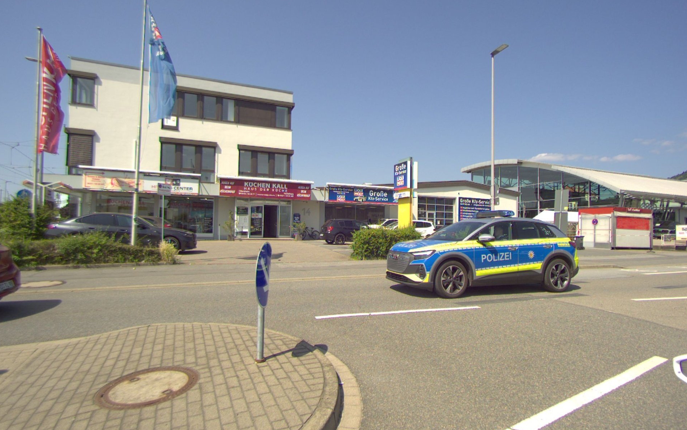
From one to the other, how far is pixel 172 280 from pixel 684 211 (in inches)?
1942

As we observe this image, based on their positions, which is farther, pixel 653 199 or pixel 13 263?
pixel 653 199

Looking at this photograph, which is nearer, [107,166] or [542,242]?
[542,242]

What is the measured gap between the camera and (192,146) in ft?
85.2

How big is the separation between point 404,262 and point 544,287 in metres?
3.43

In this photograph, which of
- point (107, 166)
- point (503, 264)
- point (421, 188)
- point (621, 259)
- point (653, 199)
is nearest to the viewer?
point (503, 264)

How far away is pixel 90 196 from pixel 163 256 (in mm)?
15495

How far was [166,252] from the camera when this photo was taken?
36.1 ft

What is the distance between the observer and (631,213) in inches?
970

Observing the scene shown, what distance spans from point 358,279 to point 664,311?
20.3 ft

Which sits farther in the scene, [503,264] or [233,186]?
[233,186]

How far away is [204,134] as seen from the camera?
2471 cm

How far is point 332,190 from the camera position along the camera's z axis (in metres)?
25.2

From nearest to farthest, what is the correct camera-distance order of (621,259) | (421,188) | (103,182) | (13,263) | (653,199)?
(13,263)
(621,259)
(103,182)
(421,188)
(653,199)

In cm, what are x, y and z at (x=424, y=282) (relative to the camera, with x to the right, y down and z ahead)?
(158, 126, 687)

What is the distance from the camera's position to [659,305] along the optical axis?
21.2ft

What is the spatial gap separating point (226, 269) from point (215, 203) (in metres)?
15.4

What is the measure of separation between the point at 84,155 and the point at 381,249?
22473 mm

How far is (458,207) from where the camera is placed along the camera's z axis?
105 feet

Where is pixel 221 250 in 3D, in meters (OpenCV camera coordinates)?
(-5.49, 1.53, 15.92)

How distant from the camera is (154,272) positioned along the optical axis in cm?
984

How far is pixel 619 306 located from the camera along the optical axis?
628cm

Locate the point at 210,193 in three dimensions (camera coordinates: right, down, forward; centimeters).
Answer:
(-871, -134, 2341)
